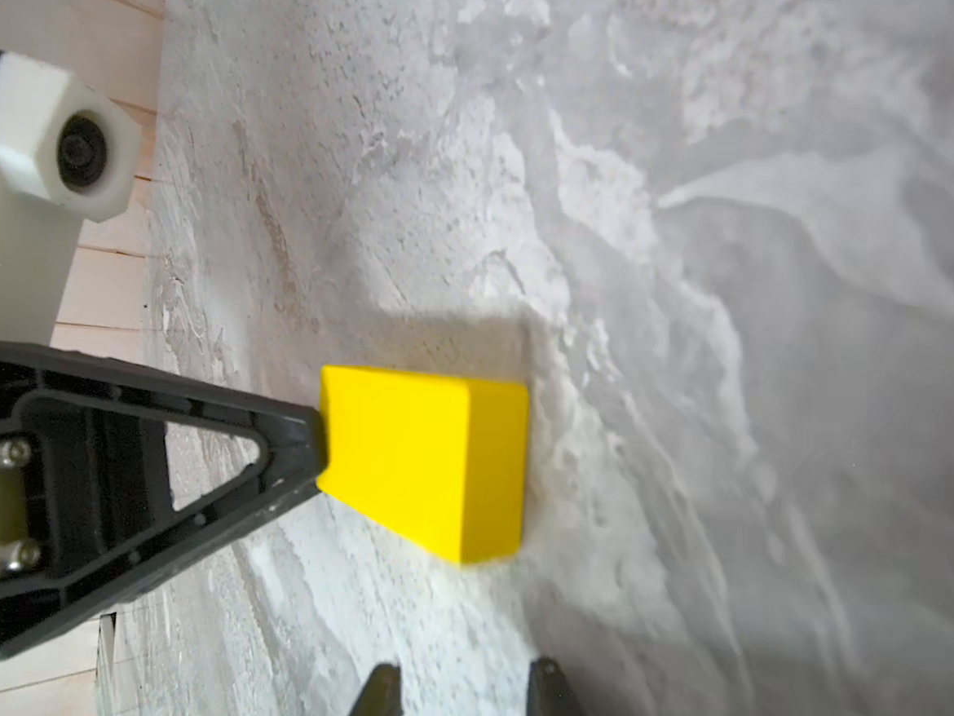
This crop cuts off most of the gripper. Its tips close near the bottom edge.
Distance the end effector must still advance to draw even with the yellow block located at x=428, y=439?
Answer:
Roughly 2cm.
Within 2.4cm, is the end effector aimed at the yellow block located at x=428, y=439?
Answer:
No.
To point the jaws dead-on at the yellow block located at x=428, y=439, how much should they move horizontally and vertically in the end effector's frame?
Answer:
Left: 1cm; up: 4cm.
